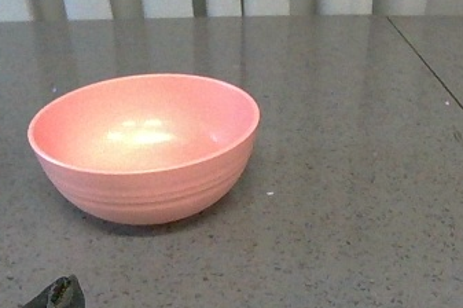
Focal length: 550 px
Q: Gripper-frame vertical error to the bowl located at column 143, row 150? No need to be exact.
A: Down 11 centimeters
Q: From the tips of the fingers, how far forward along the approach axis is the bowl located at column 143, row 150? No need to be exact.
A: 26 centimeters
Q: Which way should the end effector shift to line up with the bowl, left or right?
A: Left
